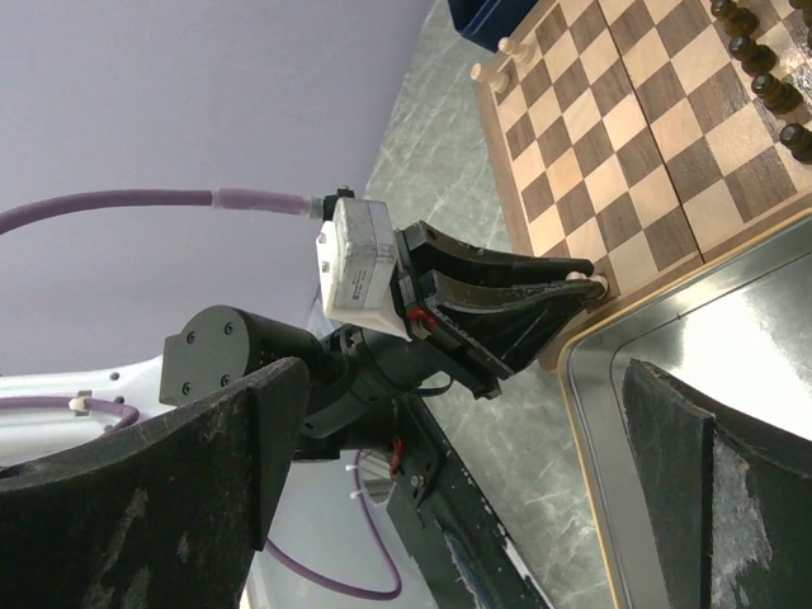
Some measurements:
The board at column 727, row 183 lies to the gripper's right.
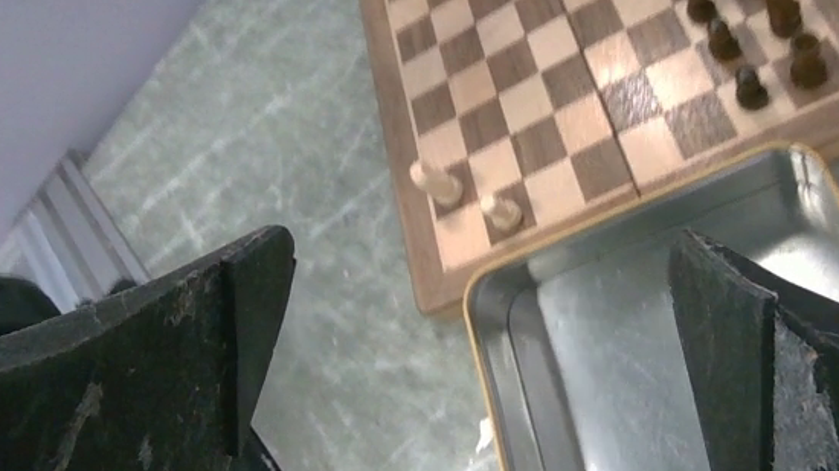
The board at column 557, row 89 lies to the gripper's right.
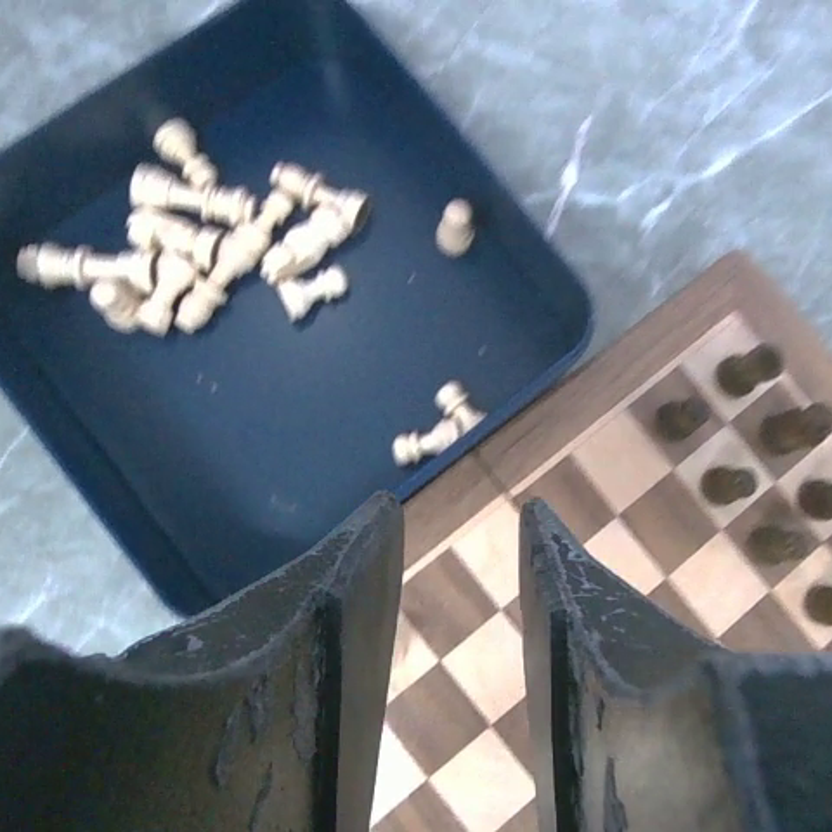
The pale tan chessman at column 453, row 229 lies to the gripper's left.
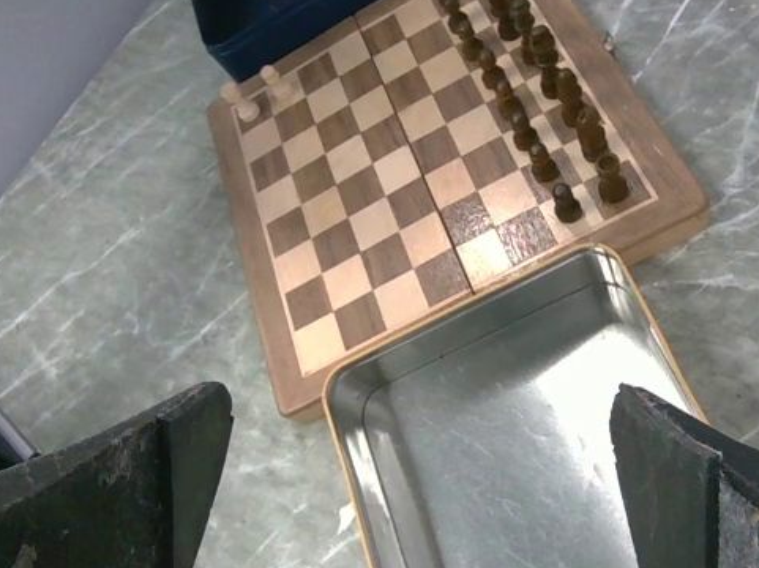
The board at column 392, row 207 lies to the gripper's left.
